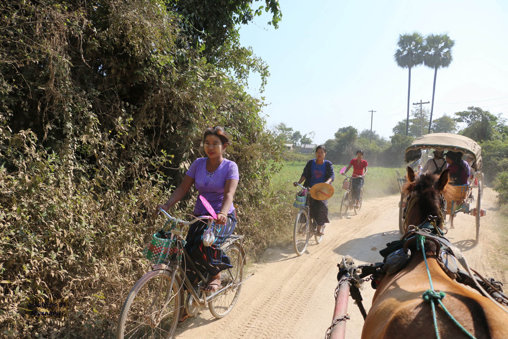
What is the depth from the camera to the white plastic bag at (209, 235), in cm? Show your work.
Edges: (208, 227), (208, 246)
Actual size across the line of sight ≈ 18.5 cm
Size in pixels = 246 − 227 = 19 px
Focal length ≈ 280 px
Distance from the camera = focal length × actual size / size in pixels = 280 × 18.5 / 19 = 272.6 cm
